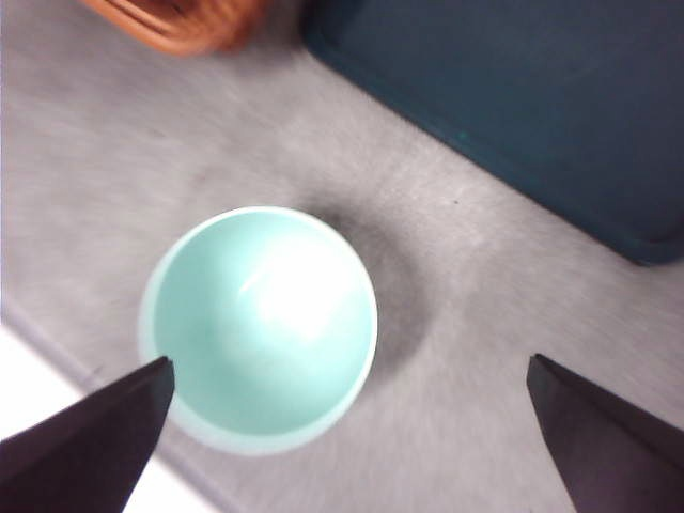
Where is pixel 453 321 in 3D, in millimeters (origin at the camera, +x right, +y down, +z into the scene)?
(59, 38, 278)

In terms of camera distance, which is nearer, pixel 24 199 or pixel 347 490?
pixel 347 490

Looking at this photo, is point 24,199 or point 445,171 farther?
point 24,199

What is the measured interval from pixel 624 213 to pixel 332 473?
22.0 cm

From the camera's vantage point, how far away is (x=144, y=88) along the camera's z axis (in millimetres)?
321

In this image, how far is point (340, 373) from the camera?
0.266m

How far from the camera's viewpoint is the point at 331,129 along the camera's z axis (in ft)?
0.983

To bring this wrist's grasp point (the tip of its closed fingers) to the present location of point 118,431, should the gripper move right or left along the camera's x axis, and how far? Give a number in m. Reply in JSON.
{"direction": "left", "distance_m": 0.048}

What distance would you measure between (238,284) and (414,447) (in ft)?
0.451

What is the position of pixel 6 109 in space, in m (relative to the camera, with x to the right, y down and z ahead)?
(-0.239, -0.102, 0.335)

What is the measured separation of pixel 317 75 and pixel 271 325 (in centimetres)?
15.8

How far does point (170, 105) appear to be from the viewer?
317mm

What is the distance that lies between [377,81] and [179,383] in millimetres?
206

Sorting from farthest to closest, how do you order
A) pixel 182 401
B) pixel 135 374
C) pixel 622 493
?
pixel 182 401
pixel 135 374
pixel 622 493

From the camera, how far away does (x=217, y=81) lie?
313 millimetres

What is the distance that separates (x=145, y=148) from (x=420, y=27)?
0.624ft

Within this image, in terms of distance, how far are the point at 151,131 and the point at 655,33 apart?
1.014 feet

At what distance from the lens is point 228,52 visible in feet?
1.023

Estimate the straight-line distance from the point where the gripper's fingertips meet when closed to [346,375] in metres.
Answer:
0.140

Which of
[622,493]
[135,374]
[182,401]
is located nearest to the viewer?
[622,493]

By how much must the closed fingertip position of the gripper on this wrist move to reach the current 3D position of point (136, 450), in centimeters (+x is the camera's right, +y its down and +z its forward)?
(-4.8, 1.3, -1.8)

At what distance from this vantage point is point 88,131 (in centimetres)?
32.4

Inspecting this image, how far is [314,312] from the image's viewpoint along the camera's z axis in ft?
0.951

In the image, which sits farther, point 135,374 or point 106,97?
point 106,97

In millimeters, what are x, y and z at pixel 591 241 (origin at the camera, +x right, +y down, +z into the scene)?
(135, -8, 271)

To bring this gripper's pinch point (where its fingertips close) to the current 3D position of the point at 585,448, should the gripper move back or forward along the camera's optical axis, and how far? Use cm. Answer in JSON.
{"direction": "back", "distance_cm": 2.6}

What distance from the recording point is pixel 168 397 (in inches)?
4.75
